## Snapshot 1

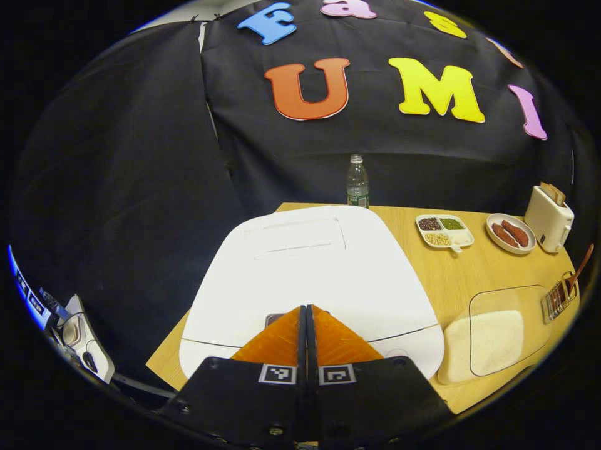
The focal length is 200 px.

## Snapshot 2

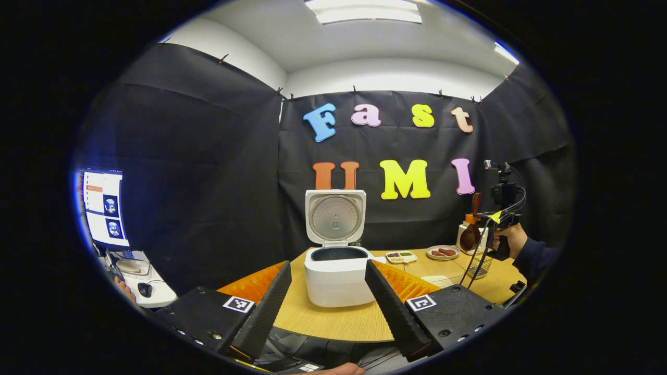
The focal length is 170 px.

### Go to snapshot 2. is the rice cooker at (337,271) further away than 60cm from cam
no

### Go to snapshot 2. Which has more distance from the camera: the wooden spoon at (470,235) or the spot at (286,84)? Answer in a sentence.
That's the spot at (286,84).

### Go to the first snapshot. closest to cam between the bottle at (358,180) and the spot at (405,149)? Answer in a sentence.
The bottle at (358,180) is closer to the camera.

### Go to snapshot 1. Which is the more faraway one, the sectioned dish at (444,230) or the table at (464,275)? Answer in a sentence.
The farther one is the sectioned dish.

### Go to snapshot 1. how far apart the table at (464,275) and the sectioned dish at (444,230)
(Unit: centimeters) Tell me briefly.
~18.5cm

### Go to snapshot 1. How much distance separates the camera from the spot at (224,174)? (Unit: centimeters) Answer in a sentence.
It's 77.9cm away.

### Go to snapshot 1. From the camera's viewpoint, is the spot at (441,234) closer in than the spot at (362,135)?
yes

